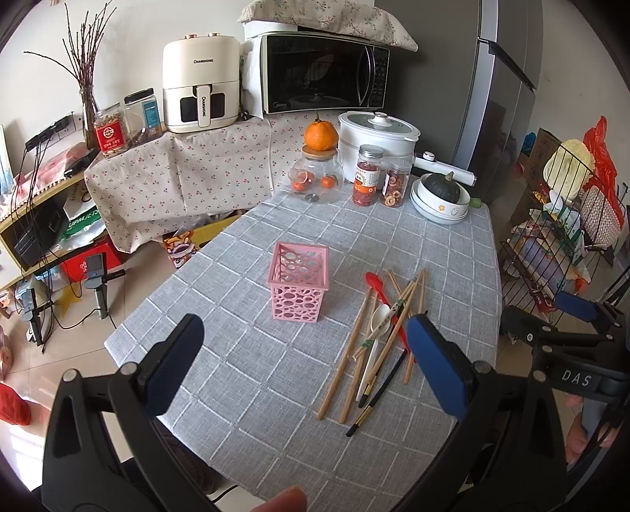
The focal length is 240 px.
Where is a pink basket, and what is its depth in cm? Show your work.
Pixel: (298, 272)
Endpoints: (294, 320), (301, 244)
Span in pixels = √((301 − 294)² + (320 − 244)²) = 76 px
True span ≈ 11.6 cm
Depth = focal length × true span / span in pixels = 240 × 11.6 / 76 = 36.6 cm
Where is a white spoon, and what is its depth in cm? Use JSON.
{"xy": [381, 312], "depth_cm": 36.1}
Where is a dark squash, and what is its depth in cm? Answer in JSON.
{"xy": [440, 185], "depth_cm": 50.6}
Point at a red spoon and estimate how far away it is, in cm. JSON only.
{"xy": [373, 279], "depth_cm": 41.6}
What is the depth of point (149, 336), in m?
0.320
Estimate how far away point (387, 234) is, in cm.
51.6
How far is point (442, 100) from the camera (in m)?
0.661
